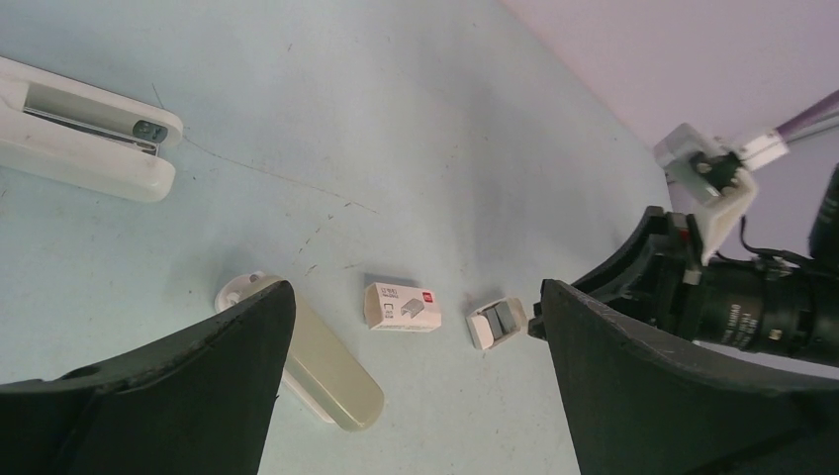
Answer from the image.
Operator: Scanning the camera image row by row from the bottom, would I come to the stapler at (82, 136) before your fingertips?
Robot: No.
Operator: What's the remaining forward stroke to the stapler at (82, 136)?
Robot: Approx. 7.7 centimeters.
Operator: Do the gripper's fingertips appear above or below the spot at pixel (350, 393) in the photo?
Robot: Above.
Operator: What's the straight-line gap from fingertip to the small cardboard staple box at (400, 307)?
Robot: Approx. 15.0 centimeters.
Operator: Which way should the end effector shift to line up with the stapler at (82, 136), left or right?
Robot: Left.
